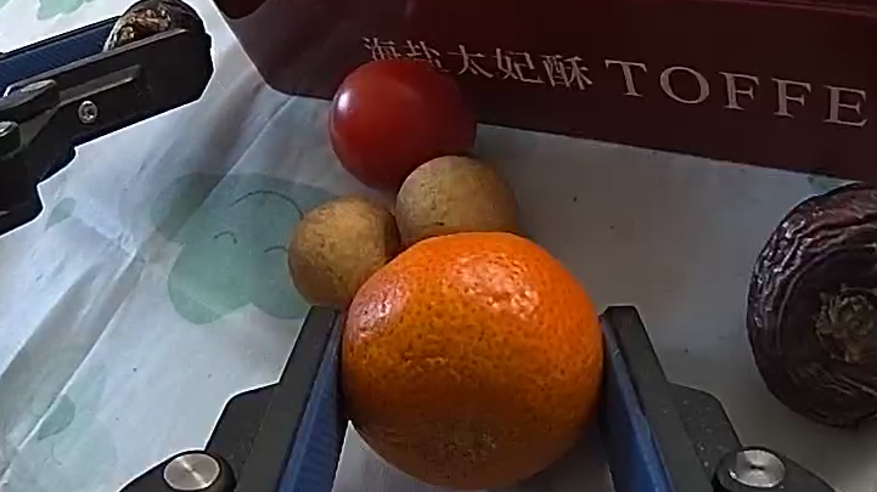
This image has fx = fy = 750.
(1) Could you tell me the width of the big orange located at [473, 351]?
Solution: 3.8 cm
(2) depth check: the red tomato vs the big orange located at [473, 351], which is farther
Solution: The red tomato
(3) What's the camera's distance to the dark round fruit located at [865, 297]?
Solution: 9.4 cm
